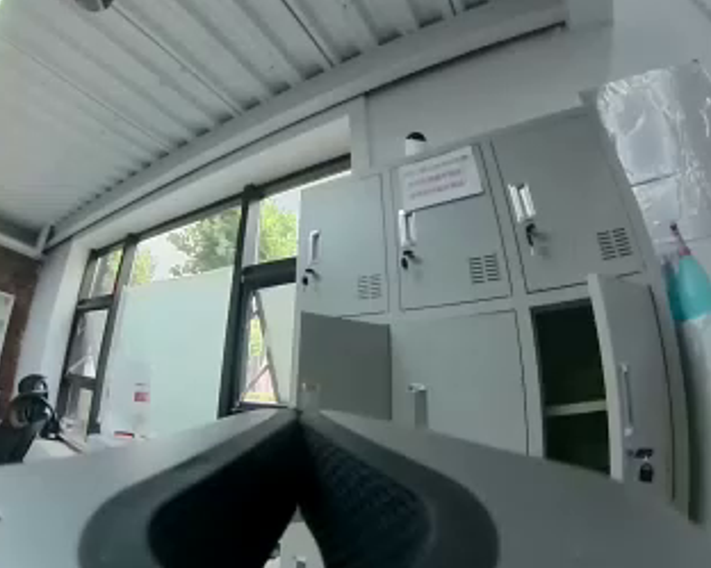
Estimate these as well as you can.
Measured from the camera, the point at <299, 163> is 7 feet away.
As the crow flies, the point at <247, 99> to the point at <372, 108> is 3 feet.
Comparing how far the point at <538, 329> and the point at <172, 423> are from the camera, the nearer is the point at <538, 329>.
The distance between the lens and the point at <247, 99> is 6 feet.
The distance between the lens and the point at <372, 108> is 6 feet.
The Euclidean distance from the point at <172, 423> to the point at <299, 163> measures 7 feet.
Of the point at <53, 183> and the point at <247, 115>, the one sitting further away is the point at <53, 183>.
